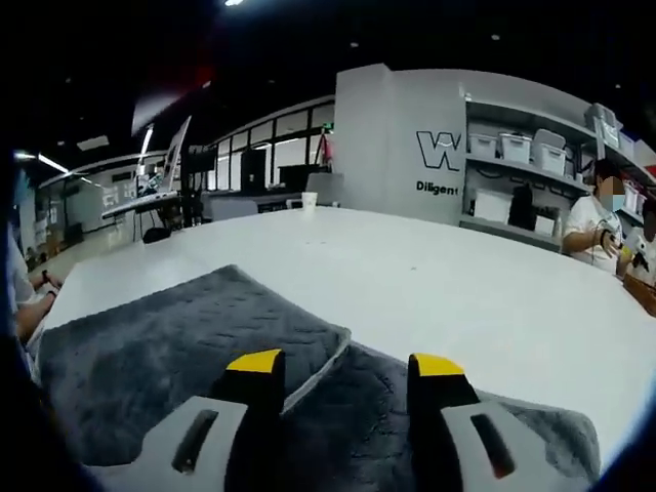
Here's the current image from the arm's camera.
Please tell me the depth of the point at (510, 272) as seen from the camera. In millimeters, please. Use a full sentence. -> Along the camera's viewing axis, the point at (510, 272) is 338 millimetres out.
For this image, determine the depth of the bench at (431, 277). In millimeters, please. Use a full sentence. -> The bench at (431, 277) sits 319 millimetres from the camera.
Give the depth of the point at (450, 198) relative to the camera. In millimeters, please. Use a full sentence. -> The z-distance from the camera to the point at (450, 198) is 2549 millimetres.
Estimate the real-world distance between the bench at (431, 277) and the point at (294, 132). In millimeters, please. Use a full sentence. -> As the crow flies, the bench at (431, 277) to the point at (294, 132) is 4794 millimetres.
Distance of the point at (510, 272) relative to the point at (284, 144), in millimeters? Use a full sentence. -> The segment joining the point at (284, 144) and the point at (510, 272) has a length of 4970 millimetres.
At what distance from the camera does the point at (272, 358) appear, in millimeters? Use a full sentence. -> The point at (272, 358) is at a depth of 94 millimetres.
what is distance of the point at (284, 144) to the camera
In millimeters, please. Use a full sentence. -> The distance from the camera to the point at (284, 144) is 4323 millimetres.
